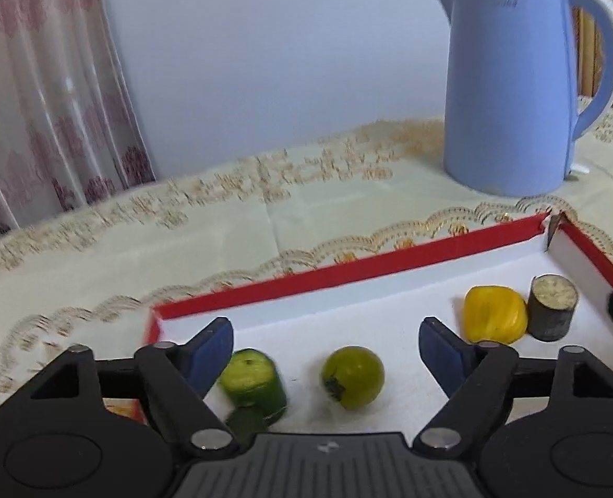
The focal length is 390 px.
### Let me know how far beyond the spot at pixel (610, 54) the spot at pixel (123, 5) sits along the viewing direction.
The spot at pixel (123, 5) is 653mm farther back.

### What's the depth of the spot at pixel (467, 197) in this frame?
Looks like 375mm.

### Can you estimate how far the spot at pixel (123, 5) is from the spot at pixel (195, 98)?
Looks like 392mm.

